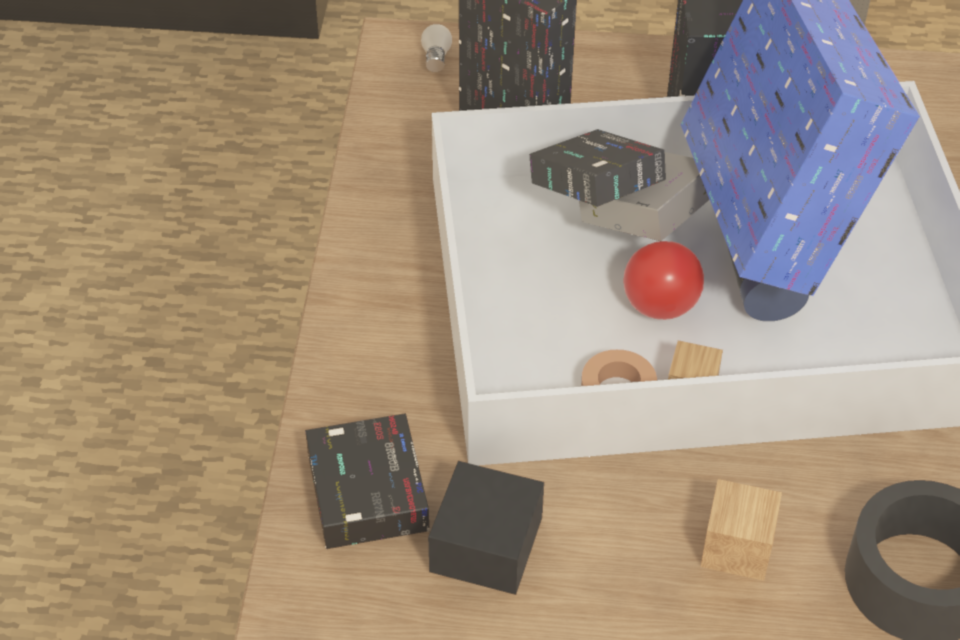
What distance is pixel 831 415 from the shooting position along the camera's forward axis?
1252 mm

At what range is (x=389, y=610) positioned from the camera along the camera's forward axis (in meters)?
1.172

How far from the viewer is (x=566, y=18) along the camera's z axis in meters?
1.364

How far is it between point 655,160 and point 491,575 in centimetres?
36.0

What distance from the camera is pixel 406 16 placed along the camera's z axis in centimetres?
308.3

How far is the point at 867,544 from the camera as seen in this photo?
1.152 meters

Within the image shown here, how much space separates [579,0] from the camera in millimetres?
3115

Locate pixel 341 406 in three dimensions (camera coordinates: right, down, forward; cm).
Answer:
(-10.4, 6.5, 128.8)

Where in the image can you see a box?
[367, 481]

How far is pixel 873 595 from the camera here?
1149mm

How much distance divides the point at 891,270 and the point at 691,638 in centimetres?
38.5

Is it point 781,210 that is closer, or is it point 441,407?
point 781,210

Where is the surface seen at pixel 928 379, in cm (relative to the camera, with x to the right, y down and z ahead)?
(32.1, 4.3, 123.2)

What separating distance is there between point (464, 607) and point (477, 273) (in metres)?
0.308

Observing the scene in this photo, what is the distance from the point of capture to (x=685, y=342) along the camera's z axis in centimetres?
128.3

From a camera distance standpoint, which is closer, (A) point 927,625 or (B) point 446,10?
(A) point 927,625

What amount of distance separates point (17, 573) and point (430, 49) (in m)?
1.126

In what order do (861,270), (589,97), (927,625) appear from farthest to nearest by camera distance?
(589,97), (861,270), (927,625)
